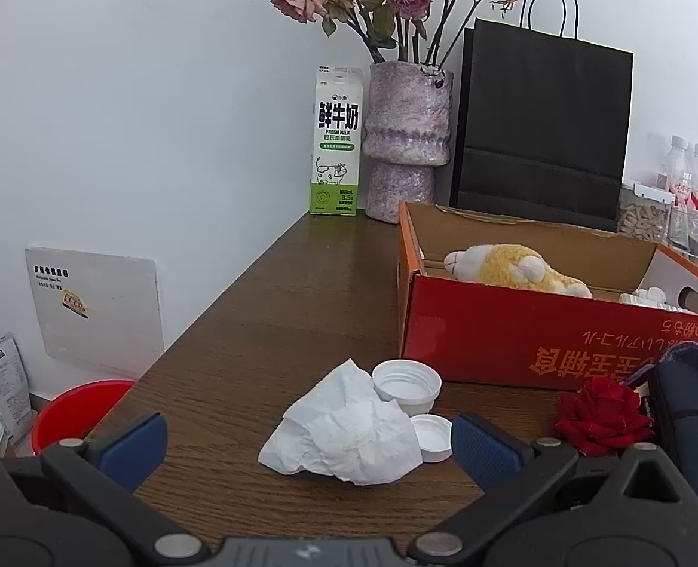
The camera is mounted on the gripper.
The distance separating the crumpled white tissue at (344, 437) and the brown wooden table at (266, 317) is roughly 7 inches.
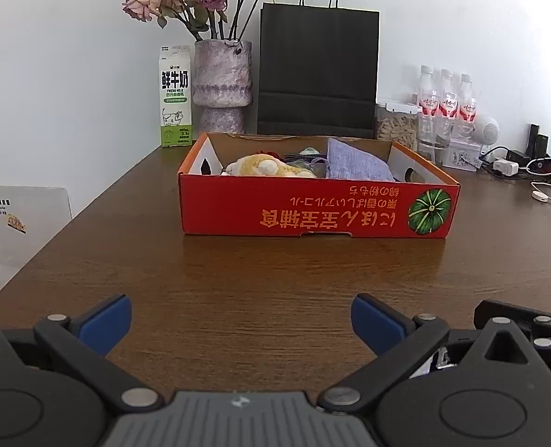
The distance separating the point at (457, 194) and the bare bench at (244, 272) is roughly 11 inches.
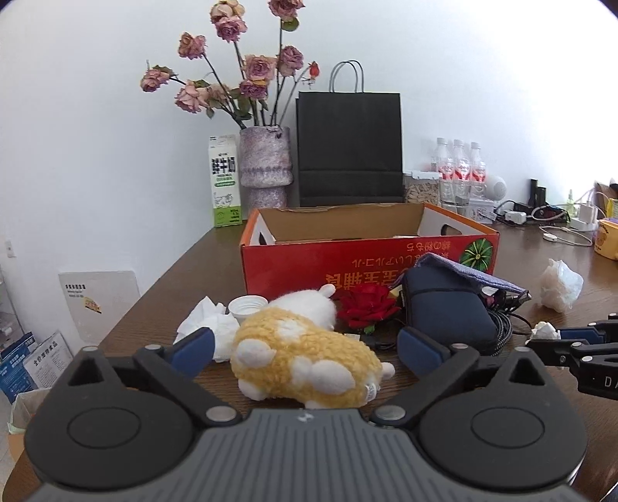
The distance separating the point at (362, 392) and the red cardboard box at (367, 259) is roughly 7 inches.
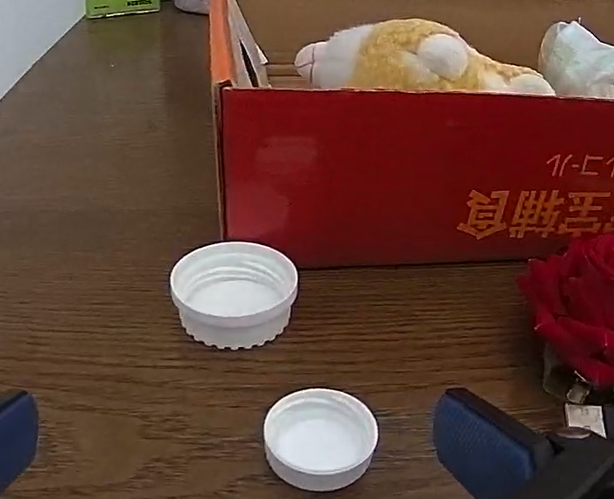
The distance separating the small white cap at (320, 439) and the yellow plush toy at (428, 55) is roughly 7 inches.
